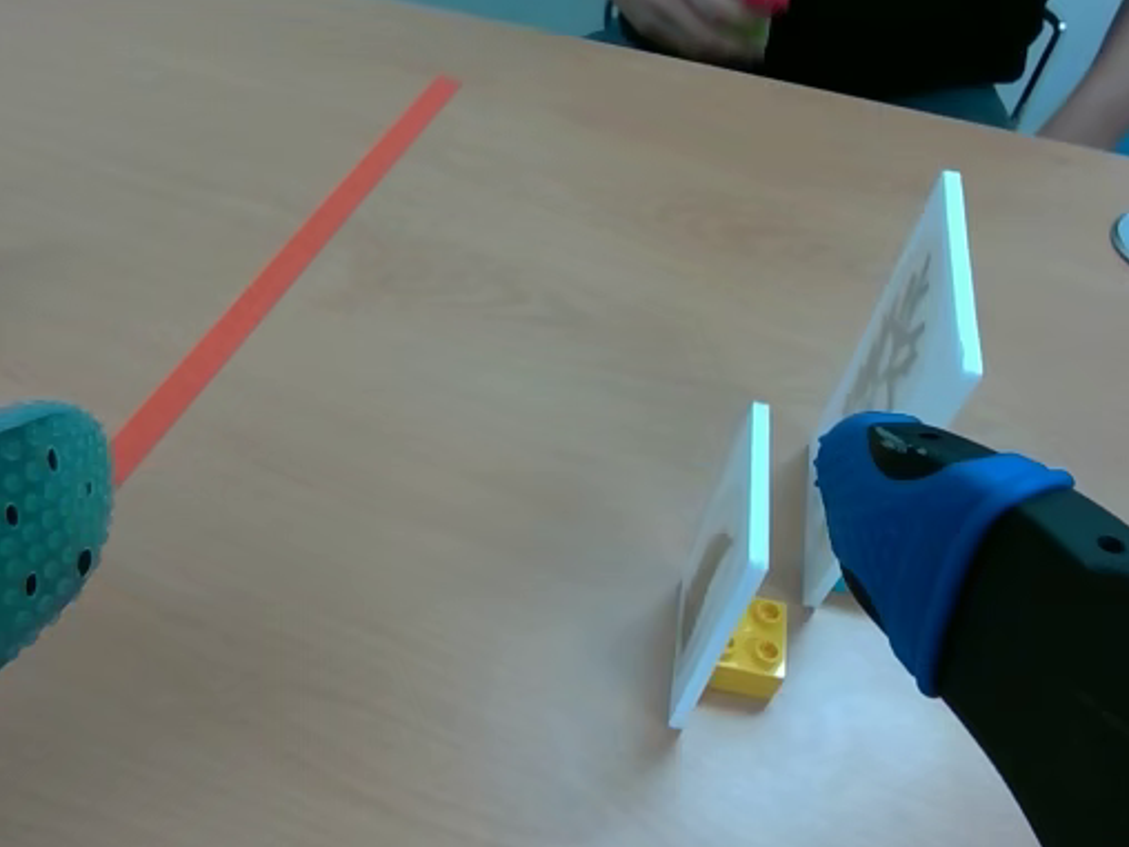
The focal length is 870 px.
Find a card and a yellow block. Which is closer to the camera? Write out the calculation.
Card: pixel (916, 365), depth ≈ 27.2 cm
Yellow block: pixel (752, 661), depth ≈ 31.8 cm
Comparison: 27.2 < 31.8
Answer: card
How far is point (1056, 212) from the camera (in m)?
0.542
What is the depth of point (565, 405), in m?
0.421
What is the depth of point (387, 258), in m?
0.484
